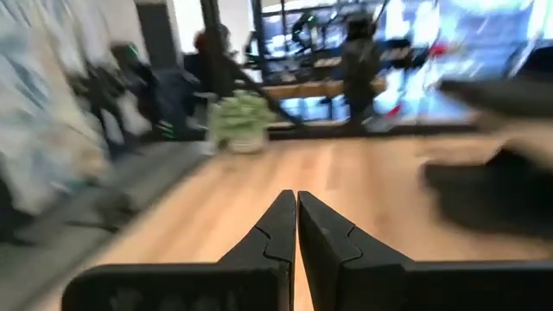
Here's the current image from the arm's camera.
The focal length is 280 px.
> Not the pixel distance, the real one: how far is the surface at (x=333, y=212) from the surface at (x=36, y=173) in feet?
8.8ft
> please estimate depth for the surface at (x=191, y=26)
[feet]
11.1ft
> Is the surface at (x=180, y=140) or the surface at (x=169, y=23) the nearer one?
The surface at (x=180, y=140)
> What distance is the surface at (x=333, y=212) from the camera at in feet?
0.3ft
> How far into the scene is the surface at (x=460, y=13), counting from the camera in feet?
11.7ft
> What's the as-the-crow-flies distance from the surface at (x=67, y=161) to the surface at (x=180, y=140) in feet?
6.8ft
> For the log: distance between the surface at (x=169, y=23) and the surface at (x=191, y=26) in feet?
0.8ft
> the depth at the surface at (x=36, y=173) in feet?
6.8ft
